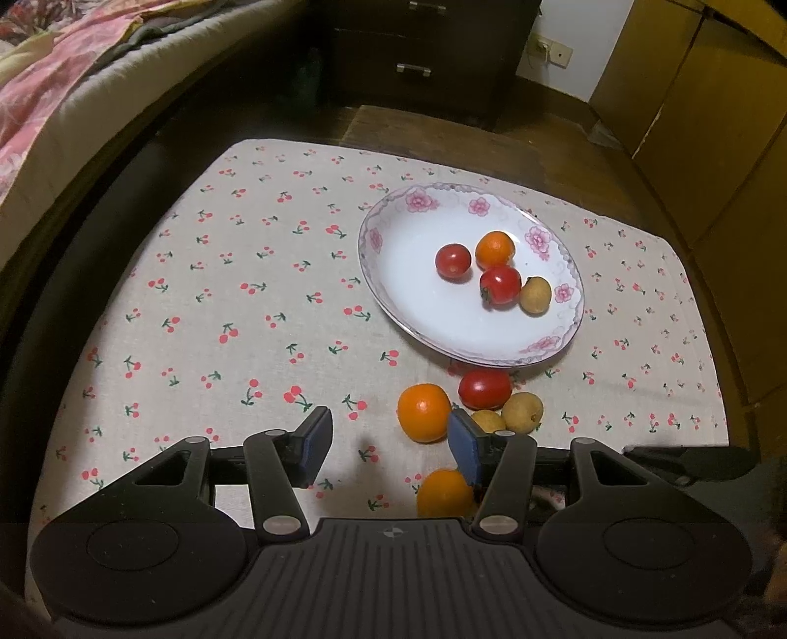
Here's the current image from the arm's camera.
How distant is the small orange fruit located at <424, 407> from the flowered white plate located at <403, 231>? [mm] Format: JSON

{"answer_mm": 159}

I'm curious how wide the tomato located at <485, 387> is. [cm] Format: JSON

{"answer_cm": 3.6}

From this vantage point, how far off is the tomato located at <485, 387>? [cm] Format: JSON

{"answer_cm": 23.0}

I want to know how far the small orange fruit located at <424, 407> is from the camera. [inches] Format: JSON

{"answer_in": 8.3}

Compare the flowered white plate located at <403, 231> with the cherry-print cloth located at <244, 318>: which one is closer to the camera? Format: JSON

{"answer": "cherry-print cloth"}

